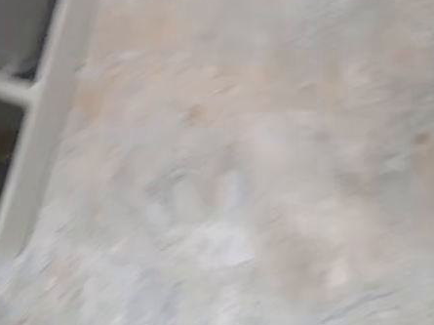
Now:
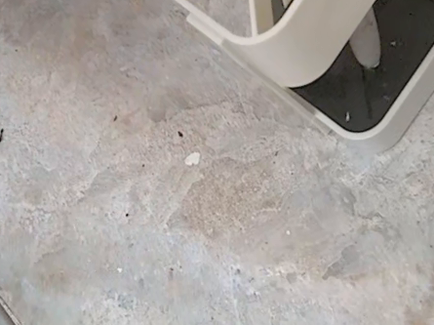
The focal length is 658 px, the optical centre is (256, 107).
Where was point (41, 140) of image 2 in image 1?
out of view
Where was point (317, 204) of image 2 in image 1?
out of view
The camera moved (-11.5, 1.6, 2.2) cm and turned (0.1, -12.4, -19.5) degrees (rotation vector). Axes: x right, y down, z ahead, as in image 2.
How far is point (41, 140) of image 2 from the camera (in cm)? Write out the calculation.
Match in image 1: out of view, so can't triangulate
Estimated depth: about 41.3 cm
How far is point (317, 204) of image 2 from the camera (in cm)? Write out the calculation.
Match in image 1: out of view, so can't triangulate
Estimated depth: about 30.6 cm
